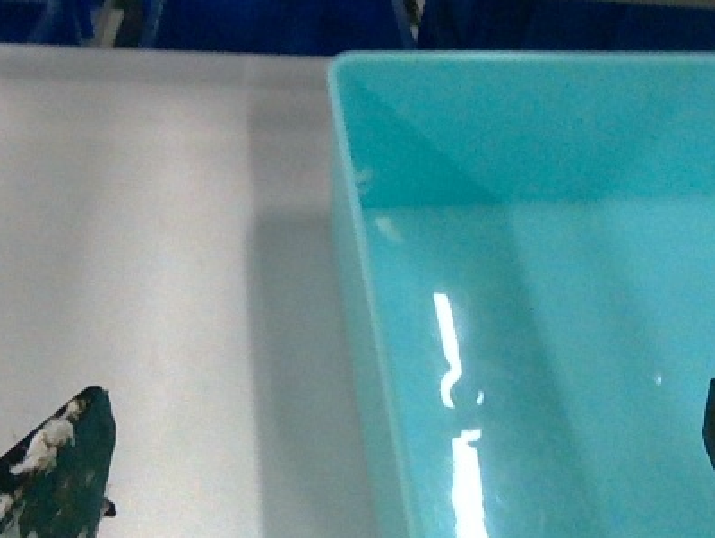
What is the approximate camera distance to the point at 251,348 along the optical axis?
331 mm

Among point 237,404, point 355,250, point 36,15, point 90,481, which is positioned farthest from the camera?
point 36,15

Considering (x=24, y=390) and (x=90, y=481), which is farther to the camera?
(x=24, y=390)

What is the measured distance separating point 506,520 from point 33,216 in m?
0.266

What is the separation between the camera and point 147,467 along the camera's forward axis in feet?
0.966

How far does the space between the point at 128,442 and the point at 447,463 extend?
133mm

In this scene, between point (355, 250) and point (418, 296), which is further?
point (418, 296)

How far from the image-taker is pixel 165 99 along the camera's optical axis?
0.422 metres

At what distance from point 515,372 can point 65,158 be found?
0.259m

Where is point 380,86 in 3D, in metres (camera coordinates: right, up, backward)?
(0.010, 0.080, -0.317)

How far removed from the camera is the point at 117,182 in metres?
0.382

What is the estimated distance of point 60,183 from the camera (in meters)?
0.377

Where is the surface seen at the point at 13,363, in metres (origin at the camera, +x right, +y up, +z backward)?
(-0.150, -0.041, -0.316)

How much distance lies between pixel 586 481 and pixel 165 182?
0.830 ft

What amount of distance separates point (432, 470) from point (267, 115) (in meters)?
0.224

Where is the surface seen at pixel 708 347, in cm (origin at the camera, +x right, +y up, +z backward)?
(17.5, -3.9, -36.4)

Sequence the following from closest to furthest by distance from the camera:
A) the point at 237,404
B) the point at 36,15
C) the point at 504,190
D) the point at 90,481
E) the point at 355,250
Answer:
1. the point at 90,481
2. the point at 355,250
3. the point at 237,404
4. the point at 504,190
5. the point at 36,15

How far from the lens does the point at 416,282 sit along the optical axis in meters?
0.362

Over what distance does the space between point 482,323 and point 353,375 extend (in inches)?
2.79

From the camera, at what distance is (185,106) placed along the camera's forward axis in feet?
1.379

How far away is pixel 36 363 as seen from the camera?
0.317 meters

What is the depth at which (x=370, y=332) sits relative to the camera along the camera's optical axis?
0.240m
